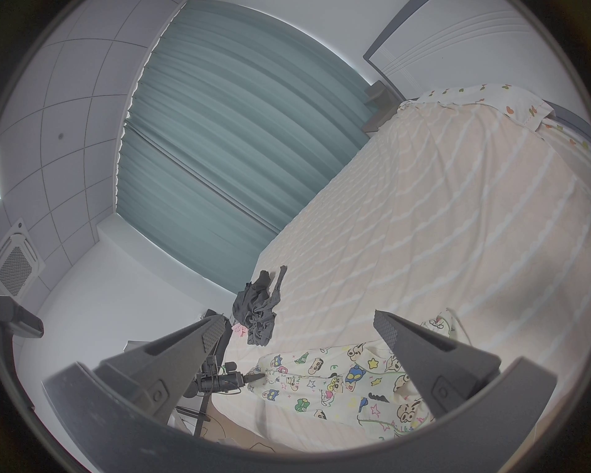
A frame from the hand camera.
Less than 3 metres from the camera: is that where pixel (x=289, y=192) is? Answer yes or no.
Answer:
Yes
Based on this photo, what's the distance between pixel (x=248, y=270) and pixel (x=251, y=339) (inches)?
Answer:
That's roughly 68.0 inches.
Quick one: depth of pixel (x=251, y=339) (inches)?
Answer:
It's about 26.5 inches away.
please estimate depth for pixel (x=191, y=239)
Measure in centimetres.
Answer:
204.3 centimetres.
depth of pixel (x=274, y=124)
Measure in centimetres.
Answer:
I'd estimate 126.3 centimetres.
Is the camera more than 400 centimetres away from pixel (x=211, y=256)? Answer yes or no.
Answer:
No
